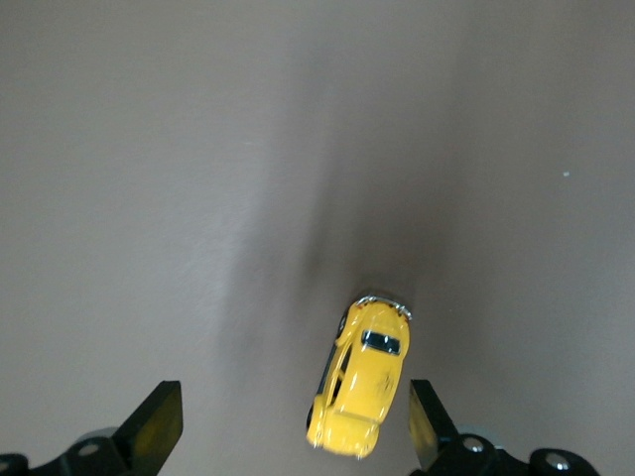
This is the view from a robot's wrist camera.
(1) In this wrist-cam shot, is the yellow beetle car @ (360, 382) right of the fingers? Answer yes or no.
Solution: Yes
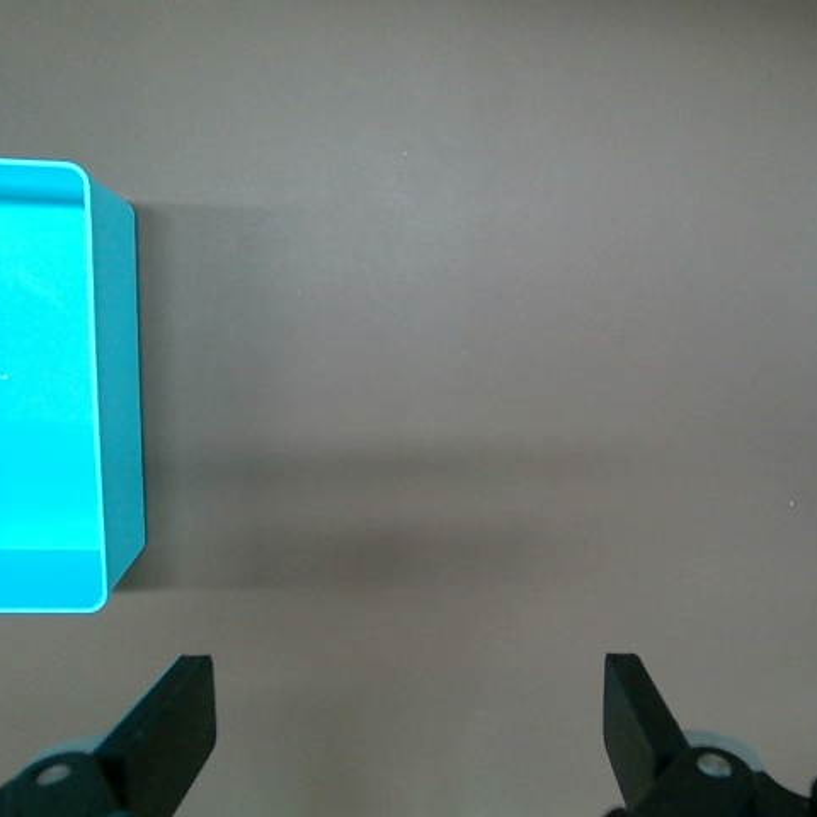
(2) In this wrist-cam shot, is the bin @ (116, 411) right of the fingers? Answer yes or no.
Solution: No
